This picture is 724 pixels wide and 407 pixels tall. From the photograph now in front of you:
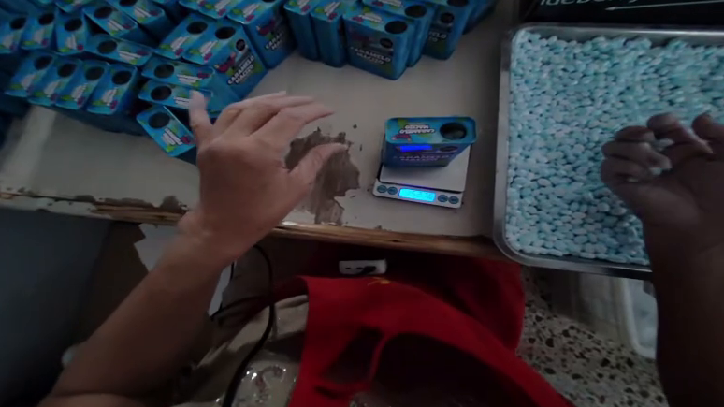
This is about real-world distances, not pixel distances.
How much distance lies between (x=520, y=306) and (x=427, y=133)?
343mm

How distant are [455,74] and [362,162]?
21.3 centimetres

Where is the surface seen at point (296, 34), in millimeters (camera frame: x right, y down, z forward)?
(-83, -285, 351)

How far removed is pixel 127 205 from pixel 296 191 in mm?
306

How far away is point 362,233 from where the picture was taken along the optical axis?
354 millimetres

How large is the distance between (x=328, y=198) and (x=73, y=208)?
33.1 cm

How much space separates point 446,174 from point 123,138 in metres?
0.436

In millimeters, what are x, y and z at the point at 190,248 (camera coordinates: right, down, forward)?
(-123, 43, 212)

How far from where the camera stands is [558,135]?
0.366 m

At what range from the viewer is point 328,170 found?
14.68 inches

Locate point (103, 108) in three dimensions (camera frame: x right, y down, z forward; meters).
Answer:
(-0.280, -0.136, 0.296)

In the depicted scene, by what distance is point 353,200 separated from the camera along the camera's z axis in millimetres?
367

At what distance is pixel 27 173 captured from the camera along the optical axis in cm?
39.1

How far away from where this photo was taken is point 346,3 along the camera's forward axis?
1.009 ft

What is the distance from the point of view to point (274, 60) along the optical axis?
0.387 metres

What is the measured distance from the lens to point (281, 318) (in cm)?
32.3

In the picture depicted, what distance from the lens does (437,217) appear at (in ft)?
1.189

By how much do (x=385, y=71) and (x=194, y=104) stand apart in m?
0.261
